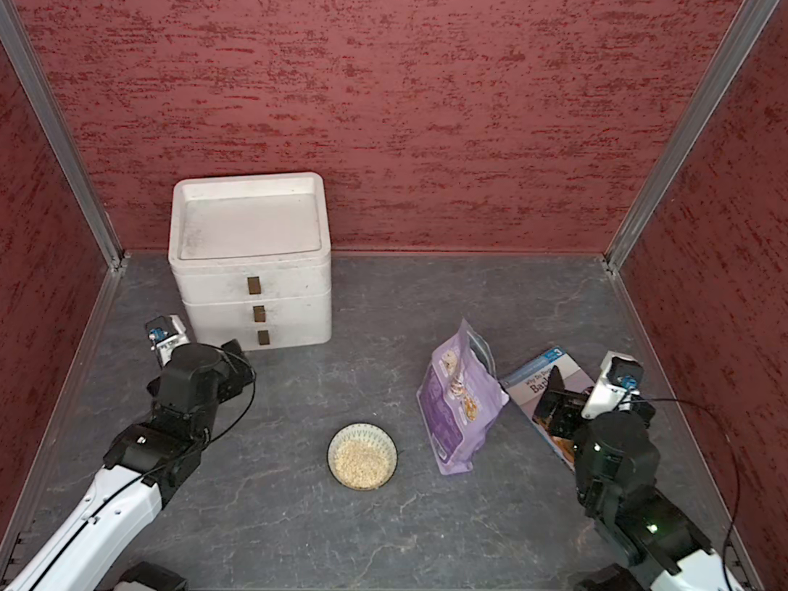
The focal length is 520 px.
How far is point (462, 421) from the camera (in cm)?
82.2
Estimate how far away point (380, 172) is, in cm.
109.0
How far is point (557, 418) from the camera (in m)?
0.700
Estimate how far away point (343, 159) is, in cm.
106.6
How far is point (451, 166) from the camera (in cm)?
107.8
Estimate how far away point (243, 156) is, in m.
1.061
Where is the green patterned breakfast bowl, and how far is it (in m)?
(362, 455), 0.867 m
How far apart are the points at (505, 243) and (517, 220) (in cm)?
7.6
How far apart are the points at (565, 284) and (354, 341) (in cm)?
50.3
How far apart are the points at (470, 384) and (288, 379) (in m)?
0.375
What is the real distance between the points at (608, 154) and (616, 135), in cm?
4.7
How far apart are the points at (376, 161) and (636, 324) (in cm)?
69.2
